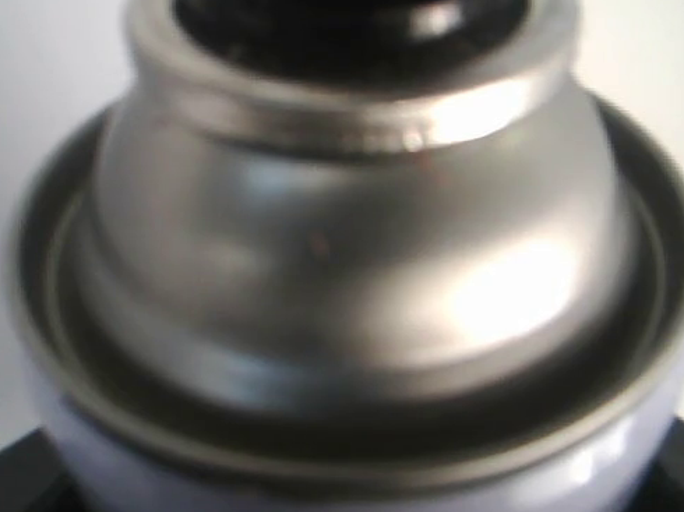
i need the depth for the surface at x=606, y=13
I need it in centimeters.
Around 35.1 cm

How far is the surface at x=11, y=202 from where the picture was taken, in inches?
Around 5.8 in

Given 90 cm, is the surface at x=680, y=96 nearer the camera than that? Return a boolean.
True

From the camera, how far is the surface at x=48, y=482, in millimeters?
Around 74 mm

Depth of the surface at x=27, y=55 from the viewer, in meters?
Around 0.150 m

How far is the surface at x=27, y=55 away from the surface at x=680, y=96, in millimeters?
Around 384 mm

